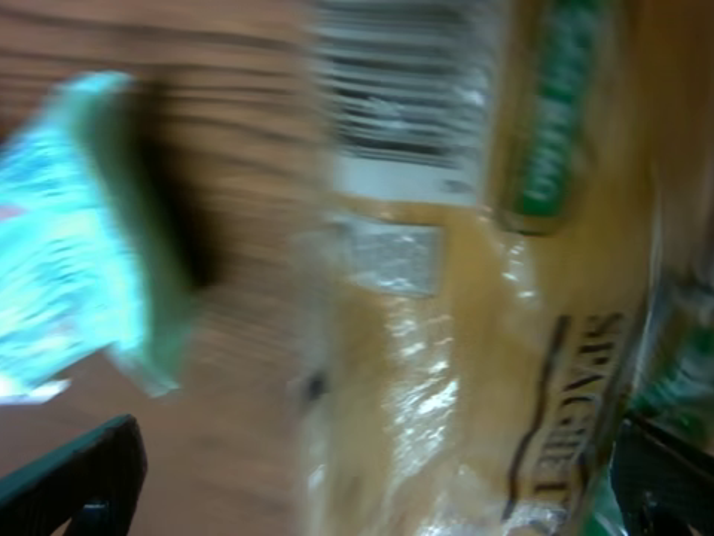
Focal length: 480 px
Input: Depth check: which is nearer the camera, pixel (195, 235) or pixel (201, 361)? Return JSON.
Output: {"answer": "pixel (195, 235)"}
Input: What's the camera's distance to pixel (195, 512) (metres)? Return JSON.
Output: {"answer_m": 0.237}
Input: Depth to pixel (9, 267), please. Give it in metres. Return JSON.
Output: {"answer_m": 0.144}
